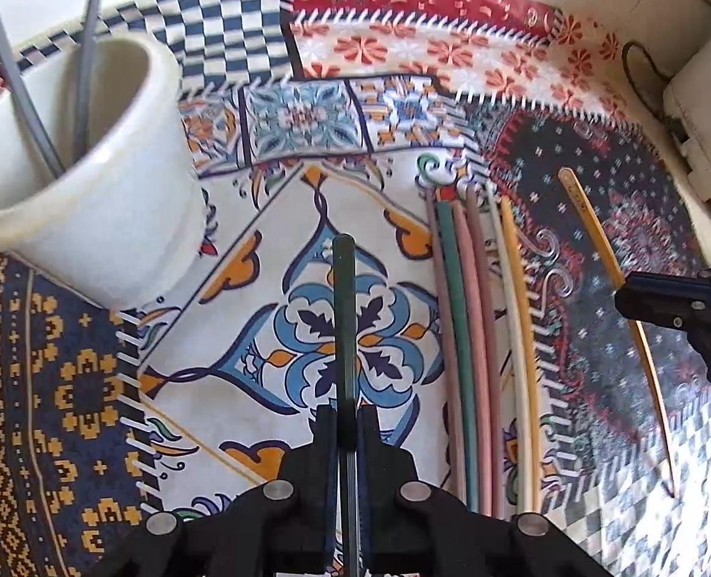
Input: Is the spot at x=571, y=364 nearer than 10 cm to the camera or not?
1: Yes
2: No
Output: 2
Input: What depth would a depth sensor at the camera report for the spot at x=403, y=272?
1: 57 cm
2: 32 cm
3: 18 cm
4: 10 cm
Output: 3
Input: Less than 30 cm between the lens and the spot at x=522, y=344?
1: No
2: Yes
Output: 2
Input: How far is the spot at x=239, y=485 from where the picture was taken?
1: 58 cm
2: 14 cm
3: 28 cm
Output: 2
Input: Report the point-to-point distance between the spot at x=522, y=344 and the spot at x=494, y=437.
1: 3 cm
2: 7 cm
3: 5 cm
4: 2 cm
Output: 3
